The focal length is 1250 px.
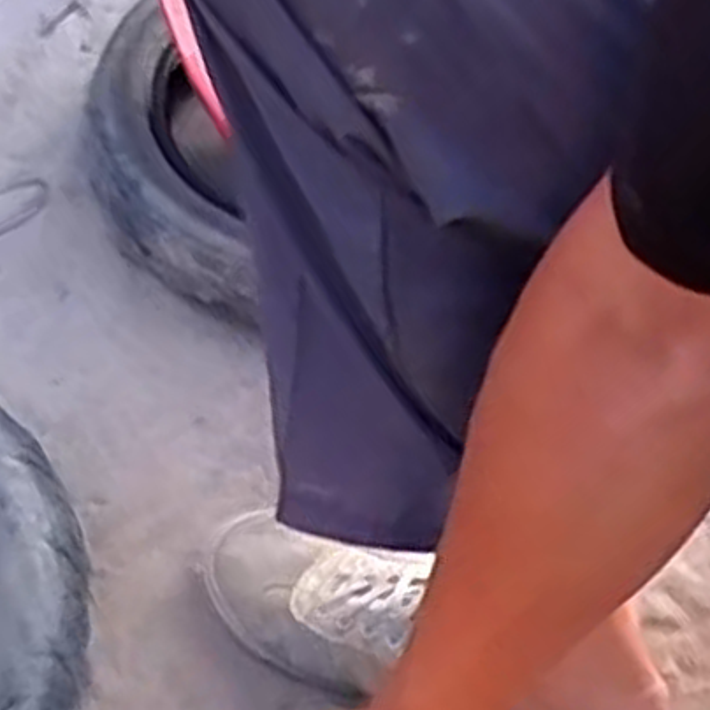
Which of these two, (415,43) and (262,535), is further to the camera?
(262,535)

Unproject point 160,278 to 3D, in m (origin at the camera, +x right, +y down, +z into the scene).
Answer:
(-0.132, -0.052, 0.848)

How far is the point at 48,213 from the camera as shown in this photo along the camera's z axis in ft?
2.970

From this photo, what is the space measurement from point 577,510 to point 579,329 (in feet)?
0.224

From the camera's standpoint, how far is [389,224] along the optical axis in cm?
47.0

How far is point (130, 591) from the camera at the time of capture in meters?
0.744

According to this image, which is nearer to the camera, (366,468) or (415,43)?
(415,43)

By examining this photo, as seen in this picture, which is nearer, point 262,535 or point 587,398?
point 587,398

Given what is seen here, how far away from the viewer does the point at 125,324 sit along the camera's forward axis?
0.870 metres

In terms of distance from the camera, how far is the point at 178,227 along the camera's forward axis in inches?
31.91

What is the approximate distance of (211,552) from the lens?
2.471 ft

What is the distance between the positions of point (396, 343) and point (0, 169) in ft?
1.655

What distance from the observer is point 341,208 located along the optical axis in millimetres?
474

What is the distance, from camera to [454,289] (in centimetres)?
47.6

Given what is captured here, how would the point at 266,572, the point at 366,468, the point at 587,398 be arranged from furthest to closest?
1. the point at 266,572
2. the point at 366,468
3. the point at 587,398

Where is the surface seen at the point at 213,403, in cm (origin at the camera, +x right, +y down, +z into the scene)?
(-9.5, 3.2, 83.6)

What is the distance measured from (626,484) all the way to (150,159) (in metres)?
0.519

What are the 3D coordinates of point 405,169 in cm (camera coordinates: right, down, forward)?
(1.8, -6.7, 45.2)

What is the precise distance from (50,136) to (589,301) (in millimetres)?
640

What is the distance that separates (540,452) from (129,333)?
490 mm

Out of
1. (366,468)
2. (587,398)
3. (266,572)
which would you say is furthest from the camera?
(266,572)

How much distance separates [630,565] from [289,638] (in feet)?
0.953

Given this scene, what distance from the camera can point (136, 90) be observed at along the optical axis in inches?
35.03
